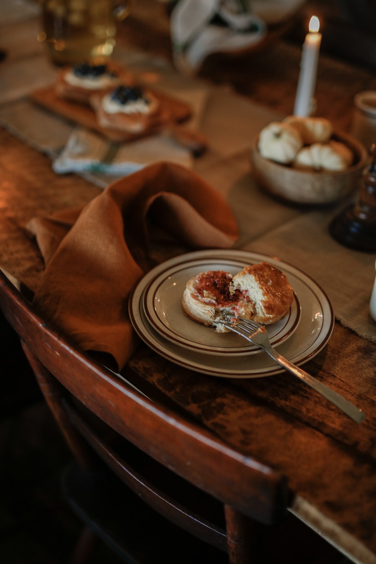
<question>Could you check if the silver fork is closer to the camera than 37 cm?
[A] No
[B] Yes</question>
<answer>[A] No</answer>
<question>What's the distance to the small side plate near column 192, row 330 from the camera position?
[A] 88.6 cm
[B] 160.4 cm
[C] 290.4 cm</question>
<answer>[A] 88.6 cm</answer>
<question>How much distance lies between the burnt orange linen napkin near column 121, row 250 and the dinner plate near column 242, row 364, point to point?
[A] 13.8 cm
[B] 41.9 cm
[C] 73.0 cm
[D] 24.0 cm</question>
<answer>[D] 24.0 cm</answer>
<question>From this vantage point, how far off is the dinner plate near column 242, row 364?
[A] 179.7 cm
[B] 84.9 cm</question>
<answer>[B] 84.9 cm</answer>
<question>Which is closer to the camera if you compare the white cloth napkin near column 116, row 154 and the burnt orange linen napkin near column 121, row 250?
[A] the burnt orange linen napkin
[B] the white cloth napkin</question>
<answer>[A] the burnt orange linen napkin</answer>
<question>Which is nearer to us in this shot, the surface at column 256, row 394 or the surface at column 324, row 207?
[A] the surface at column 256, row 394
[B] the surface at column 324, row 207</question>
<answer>[A] the surface at column 256, row 394</answer>
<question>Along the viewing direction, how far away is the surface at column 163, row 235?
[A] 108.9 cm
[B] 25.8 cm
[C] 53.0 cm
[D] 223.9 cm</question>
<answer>[A] 108.9 cm</answer>
